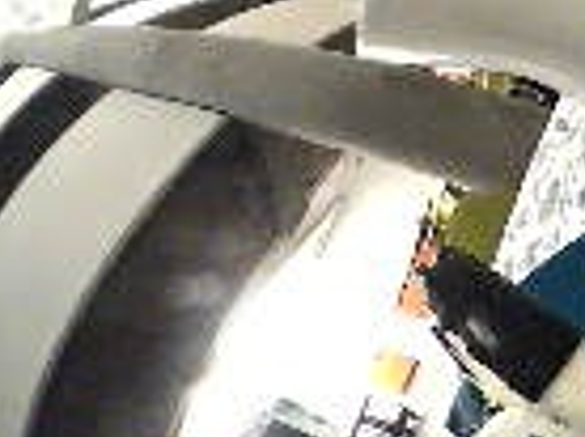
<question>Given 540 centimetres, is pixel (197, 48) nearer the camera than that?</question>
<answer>yes</answer>
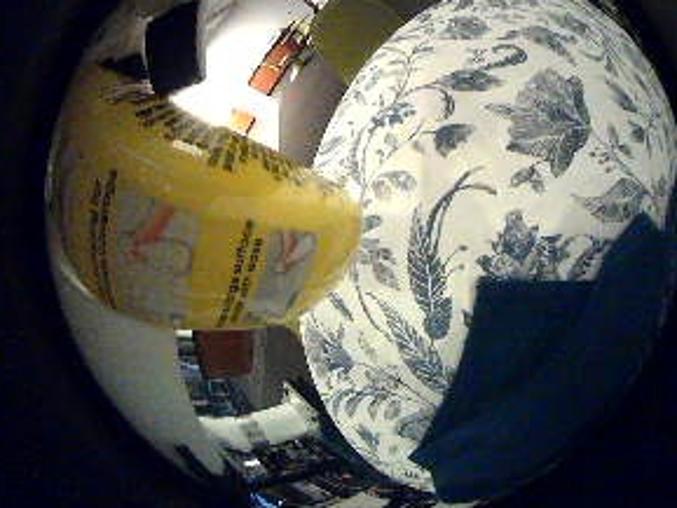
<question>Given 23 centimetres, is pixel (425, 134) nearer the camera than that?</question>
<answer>yes</answer>
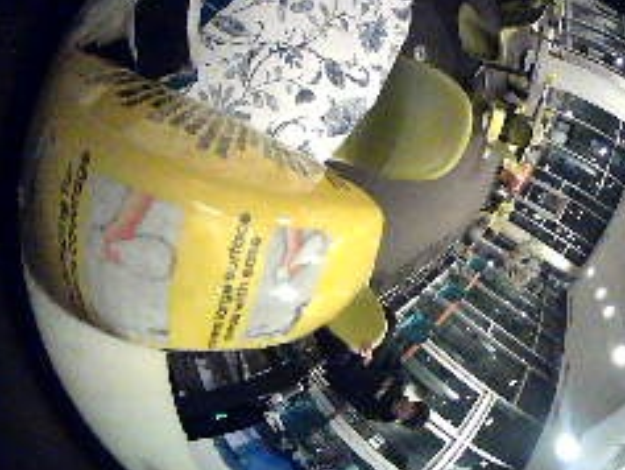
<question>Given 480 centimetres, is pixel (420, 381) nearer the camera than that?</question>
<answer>yes</answer>
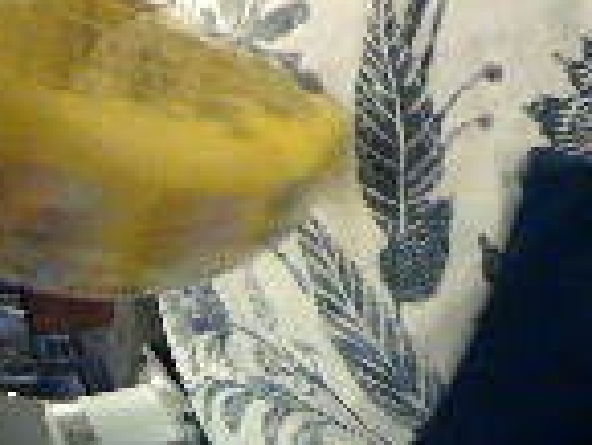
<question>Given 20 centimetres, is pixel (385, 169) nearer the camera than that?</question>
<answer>yes</answer>
